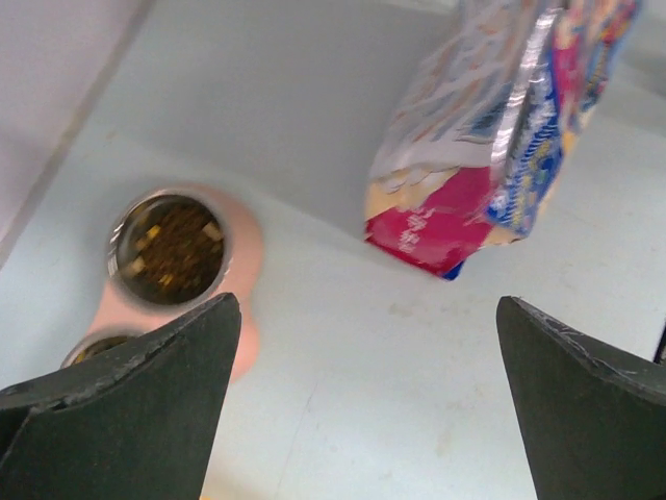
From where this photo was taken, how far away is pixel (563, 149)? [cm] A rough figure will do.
It's roughly 34cm from the lens.
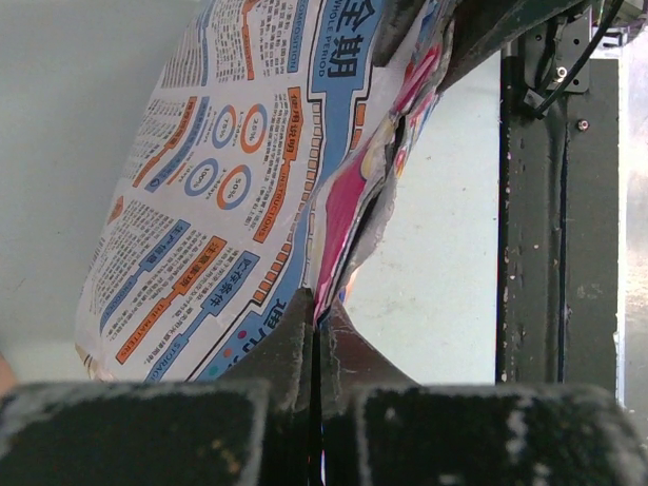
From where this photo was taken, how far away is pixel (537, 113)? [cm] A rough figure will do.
It's roughly 43cm from the lens.
